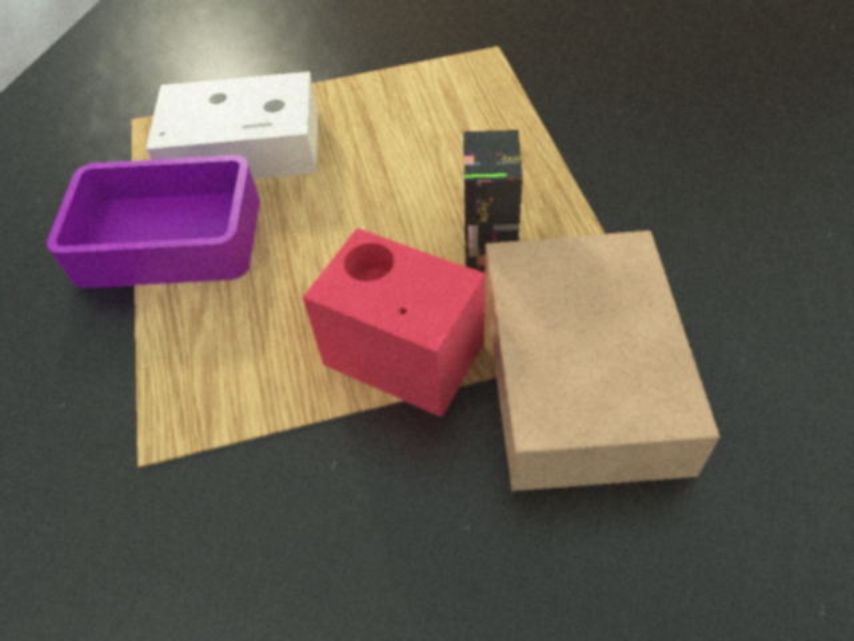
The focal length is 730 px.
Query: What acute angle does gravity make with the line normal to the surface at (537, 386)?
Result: About 0 degrees
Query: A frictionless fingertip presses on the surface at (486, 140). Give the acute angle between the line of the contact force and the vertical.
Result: About 0 degrees
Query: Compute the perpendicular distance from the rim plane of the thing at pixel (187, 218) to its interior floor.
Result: About 3 cm
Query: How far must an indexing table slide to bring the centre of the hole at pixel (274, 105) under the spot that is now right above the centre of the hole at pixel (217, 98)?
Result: About 5 cm
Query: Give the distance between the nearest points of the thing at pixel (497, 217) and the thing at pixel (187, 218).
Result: About 17 cm
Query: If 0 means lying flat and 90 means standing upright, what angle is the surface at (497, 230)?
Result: About 90 degrees
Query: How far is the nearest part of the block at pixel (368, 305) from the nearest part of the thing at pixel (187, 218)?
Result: About 10 cm
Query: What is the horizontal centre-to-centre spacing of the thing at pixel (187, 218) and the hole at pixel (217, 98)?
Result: About 13 cm
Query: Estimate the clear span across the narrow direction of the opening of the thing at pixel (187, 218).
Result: About 8 cm
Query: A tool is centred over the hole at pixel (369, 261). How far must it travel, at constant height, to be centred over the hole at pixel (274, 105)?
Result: About 23 cm
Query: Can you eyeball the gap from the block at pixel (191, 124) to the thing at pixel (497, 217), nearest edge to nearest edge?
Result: About 15 cm
